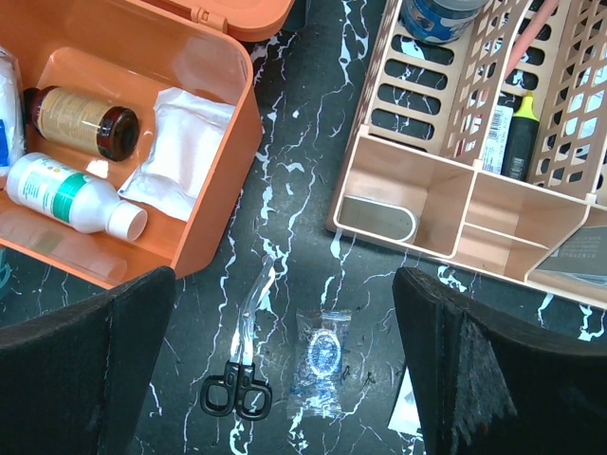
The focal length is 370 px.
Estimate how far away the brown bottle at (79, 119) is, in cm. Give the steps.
Actual size ≈ 4.2 cm
Opposite edges: (71, 146), (87, 96)
Apparent size = √((87 - 71)² + (146 - 96)²) = 52 px
Depth = focal length · actual size / apparent size = 370 · 4.2 / 52 = 29.9 cm
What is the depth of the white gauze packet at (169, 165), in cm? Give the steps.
Actual size ≈ 10.2 cm
Opposite edges: (154, 205), (198, 97)
Apparent size = √((198 - 154)² + (205 - 97)²) = 117 px
Depth = focal length · actual size / apparent size = 370 · 10.2 / 117 = 32.3 cm
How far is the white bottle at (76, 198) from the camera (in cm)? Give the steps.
Actual size ≈ 4.0 cm
Opposite edges: (66, 223), (87, 175)
Apparent size = √((87 - 66)² + (223 - 175)²) = 52 px
Depth = focal length · actual size / apparent size = 370 · 4.0 / 52 = 28.5 cm
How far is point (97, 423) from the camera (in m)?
0.090
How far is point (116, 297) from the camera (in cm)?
10.3
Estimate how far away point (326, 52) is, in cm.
33.7
